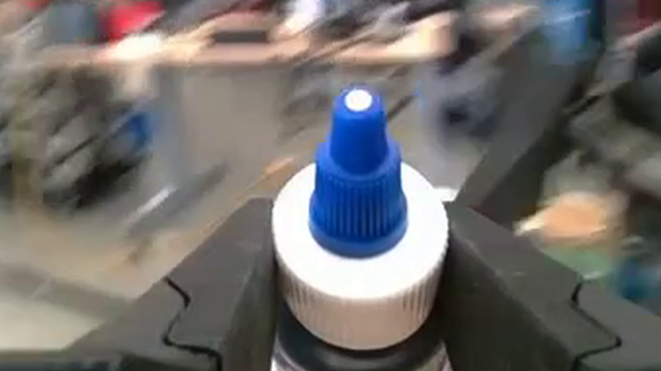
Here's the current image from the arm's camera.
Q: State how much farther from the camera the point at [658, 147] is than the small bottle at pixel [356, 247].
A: 11.5 cm.
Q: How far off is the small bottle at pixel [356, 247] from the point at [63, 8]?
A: 260.9 cm.
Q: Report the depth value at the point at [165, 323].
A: 6.6 cm.
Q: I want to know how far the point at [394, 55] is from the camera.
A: 189.5 cm.
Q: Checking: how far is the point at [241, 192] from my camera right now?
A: 296.3 cm.
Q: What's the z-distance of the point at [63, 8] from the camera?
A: 237.4 cm.
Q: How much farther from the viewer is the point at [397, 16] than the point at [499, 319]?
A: 187.5 cm.
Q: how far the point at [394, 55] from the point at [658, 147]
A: 173.2 cm.
